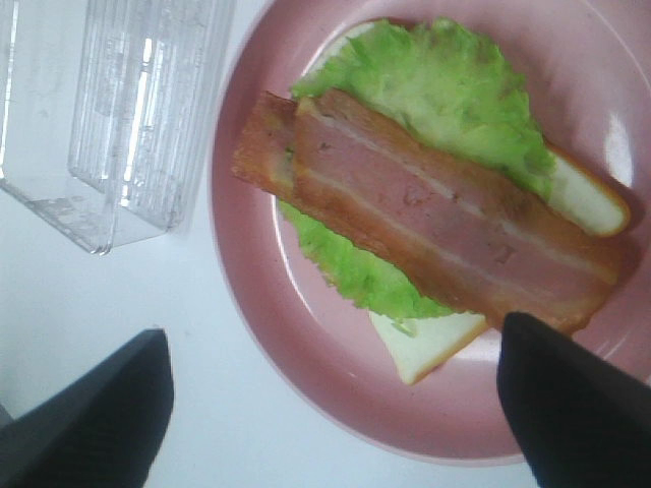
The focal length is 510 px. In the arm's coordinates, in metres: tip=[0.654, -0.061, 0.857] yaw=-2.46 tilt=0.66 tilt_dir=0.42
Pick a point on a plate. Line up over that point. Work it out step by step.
Plate: at (580, 51)
Where the gripper would land: (451, 278)
Gap right in the image ~ 0.027 m
Gap up in the image ~ 0.078 m
Image right, in the arm's axes = (cos(yaw), sin(yaw)) = (cos(-2.46), sin(-2.46)) = (-0.777, -0.630)
Image up, in the arm's axes = (-sin(yaw), cos(yaw)) = (0.630, -0.777)
Move = gap right * image right + gap up * image up = 0.027 * (-0.777, -0.630) + 0.078 * (0.630, -0.777) = (0.028, -0.078) m
Target = tip + move = (0.654, -0.061) + (0.028, -0.078) = (0.682, -0.139) m
Distance to move = sqrt(0.028**2 + (-0.078)**2) = 0.083 m
Lined up before the move (within 0.02 m)? 0.083 >= 0.02, so no
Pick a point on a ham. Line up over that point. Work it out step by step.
Ham: at (475, 241)
Where the gripper would land: (451, 278)
Gap right in the image ~ 0.007 m
Gap up in the image ~ 0.014 m
Image right, in the arm's axes = (cos(yaw), sin(yaw)) = (cos(-2.46), sin(-2.46)) = (-0.777, -0.630)
Image up, in the arm's axes = (-sin(yaw), cos(yaw)) = (0.630, -0.777)
Move = gap right * image right + gap up * image up = 0.007 * (-0.777, -0.630) + 0.014 * (0.630, -0.777) = (0.003, -0.015) m
Target = tip + move = (0.654, -0.061) + (0.003, -0.015) = (0.657, -0.076) m
Distance to move = sqrt(0.003**2 + (-0.015)**2) = 0.015 m
Lined up before the move (within 0.02 m)? 0.015 < 0.02, so yes
